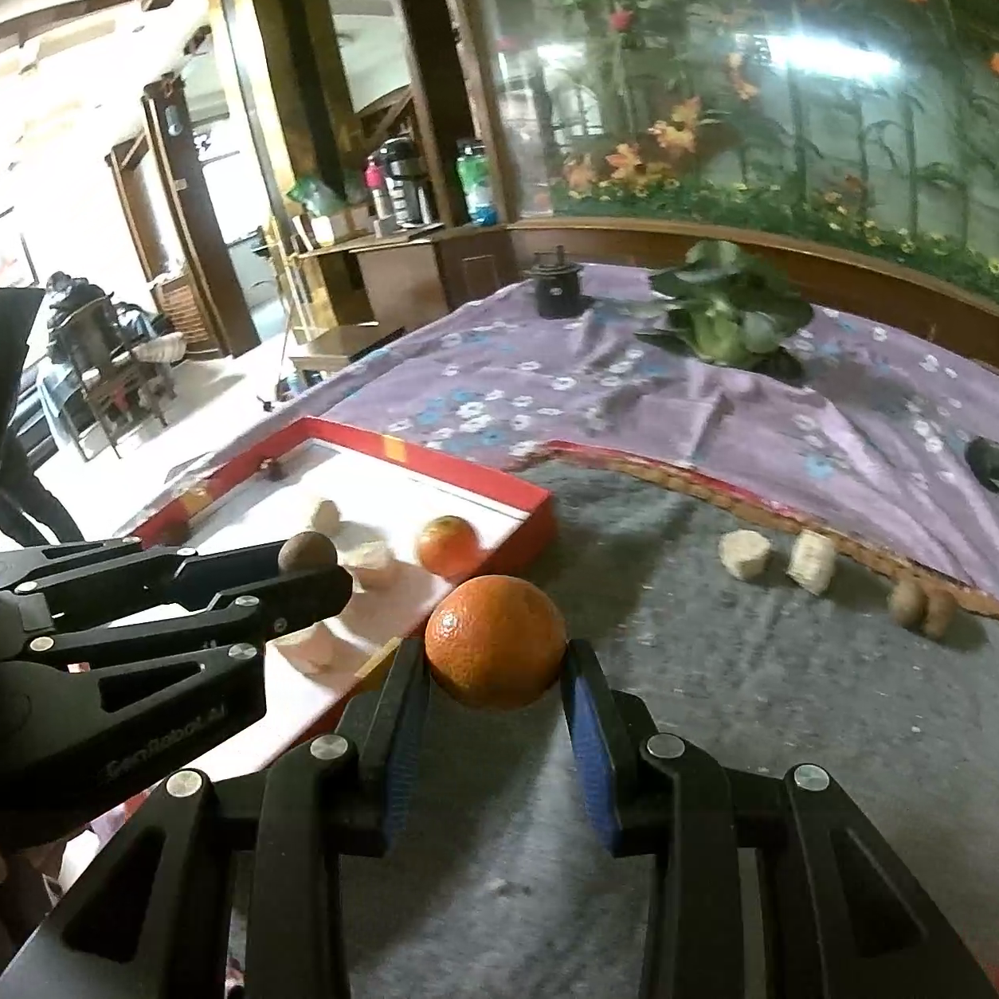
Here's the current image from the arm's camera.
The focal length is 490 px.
Does the orange @ (497, 637) measure wider than 0.53 in across? Return a boolean. -> true
Tell me which of the purple flowered cloth @ (864, 447) and the orange @ (497, 637) is more distant from the lens. Reply in plain English. -> In terms of distance to the camera, between the purple flowered cloth @ (864, 447) and the orange @ (497, 637) the larger belongs to the purple flowered cloth.
